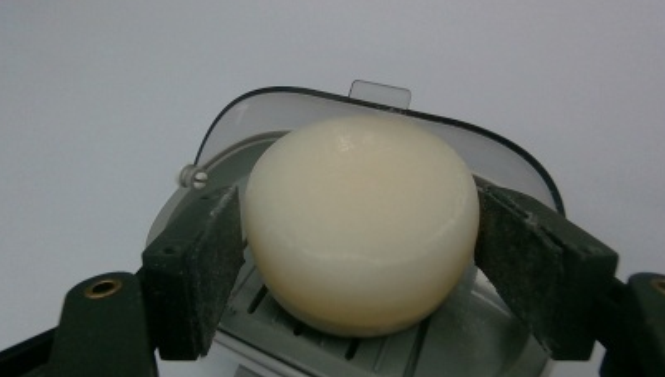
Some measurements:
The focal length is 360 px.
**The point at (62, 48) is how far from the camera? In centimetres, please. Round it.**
31 cm.

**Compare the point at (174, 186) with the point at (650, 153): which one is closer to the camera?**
The point at (650, 153).

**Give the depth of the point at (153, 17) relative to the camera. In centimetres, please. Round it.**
31 cm.

